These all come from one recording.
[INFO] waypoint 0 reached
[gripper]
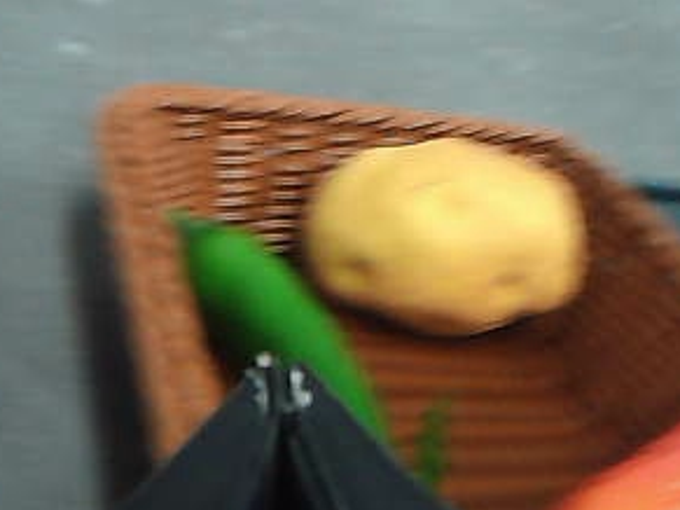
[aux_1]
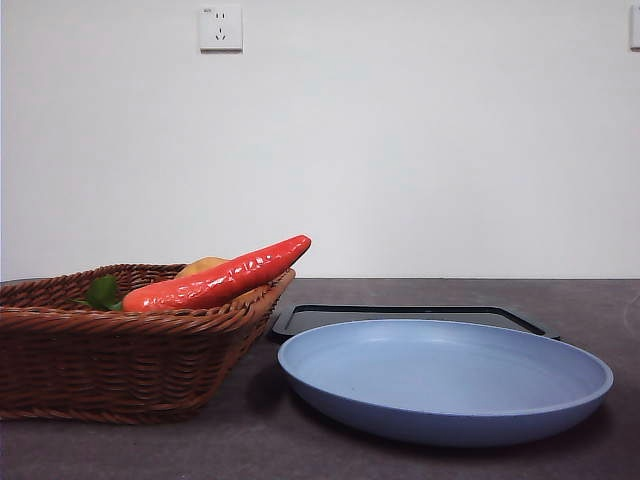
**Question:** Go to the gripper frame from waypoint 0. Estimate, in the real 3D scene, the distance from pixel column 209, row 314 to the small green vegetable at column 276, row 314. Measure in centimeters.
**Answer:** 2.5

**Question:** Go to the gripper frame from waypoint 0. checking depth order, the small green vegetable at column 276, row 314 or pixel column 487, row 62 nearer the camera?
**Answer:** small green vegetable at column 276, row 314

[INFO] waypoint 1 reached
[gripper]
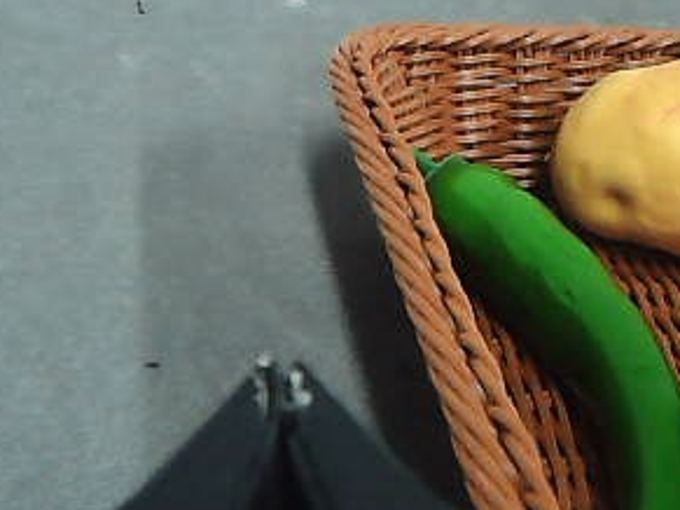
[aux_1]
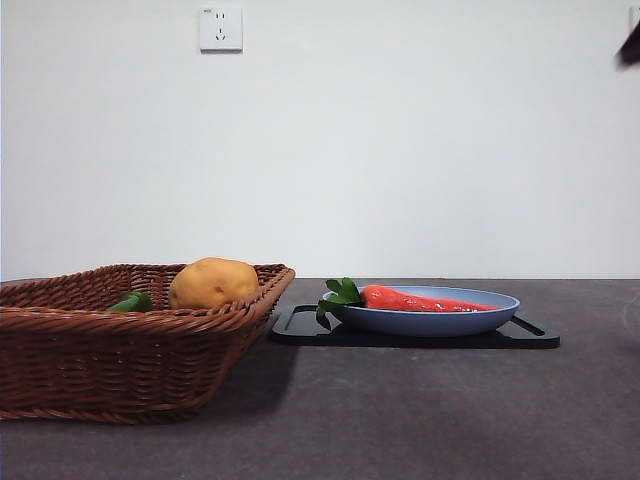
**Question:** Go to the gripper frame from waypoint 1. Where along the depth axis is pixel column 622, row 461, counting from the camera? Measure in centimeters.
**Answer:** 26.1

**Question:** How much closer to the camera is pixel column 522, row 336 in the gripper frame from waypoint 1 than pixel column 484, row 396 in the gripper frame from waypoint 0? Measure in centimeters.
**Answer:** 4.8

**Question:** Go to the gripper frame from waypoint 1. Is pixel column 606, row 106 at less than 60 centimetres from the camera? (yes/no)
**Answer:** yes

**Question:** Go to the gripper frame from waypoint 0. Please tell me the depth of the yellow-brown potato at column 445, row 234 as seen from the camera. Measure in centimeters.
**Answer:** 33.5

